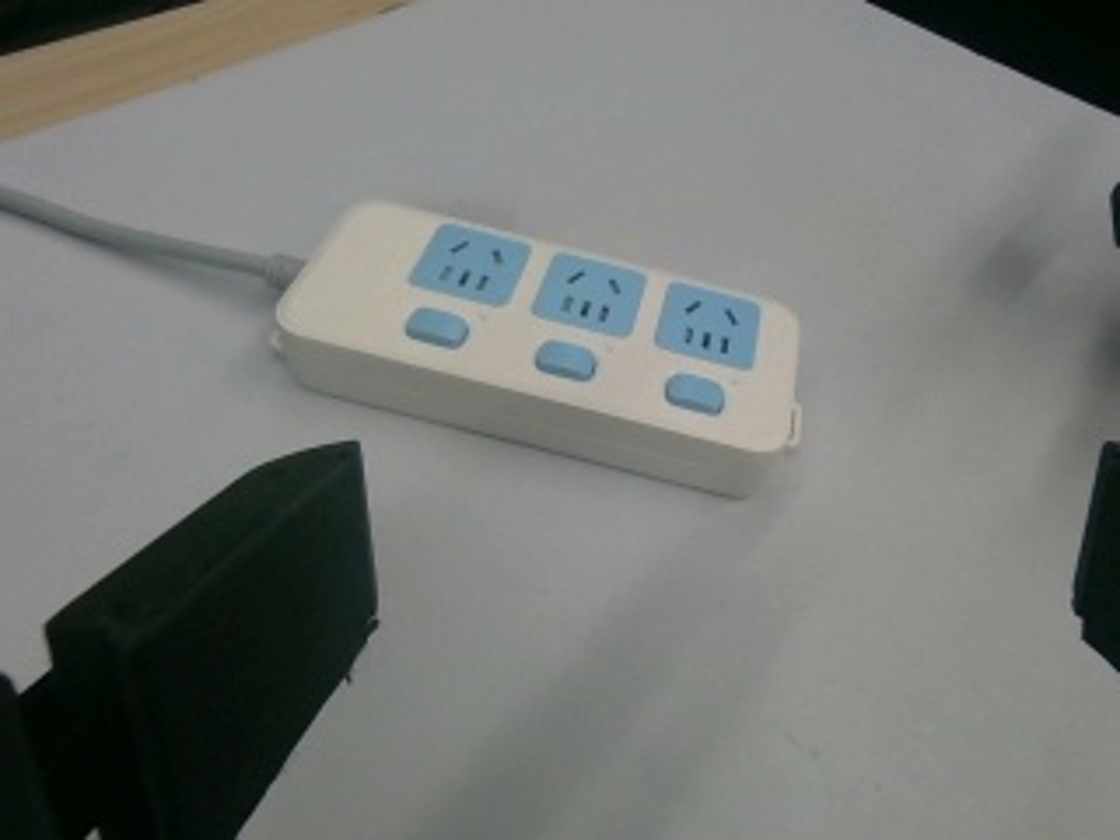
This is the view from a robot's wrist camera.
Operator: How big is the power strip seen at x=547, y=341 along its longest side?
Robot: 168 mm
